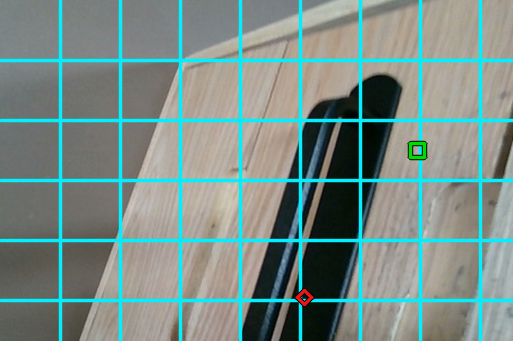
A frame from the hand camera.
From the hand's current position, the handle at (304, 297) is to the right.
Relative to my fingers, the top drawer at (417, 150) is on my right.
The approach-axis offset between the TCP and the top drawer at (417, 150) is 0.8 in.
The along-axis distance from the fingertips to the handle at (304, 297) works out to 0.6 in.
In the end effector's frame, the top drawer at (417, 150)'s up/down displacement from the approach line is 2.8 in up.
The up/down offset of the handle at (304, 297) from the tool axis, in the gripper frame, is 0.4 in up.
